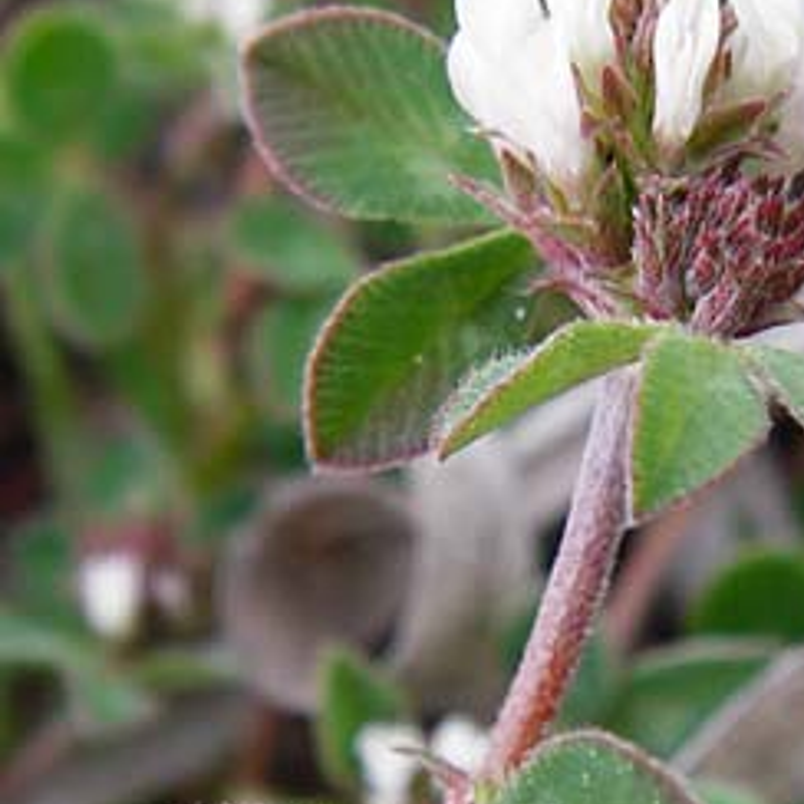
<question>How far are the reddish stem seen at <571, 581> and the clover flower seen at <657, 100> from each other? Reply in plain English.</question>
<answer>I get 0.013 m.</answer>
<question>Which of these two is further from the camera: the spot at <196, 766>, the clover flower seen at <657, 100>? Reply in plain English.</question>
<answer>The spot at <196, 766>.</answer>
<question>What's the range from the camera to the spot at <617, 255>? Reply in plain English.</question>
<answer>The spot at <617, 255> sits about 0.088 m away.</answer>
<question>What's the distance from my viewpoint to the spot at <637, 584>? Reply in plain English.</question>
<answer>Roughly 0.129 m.</answer>
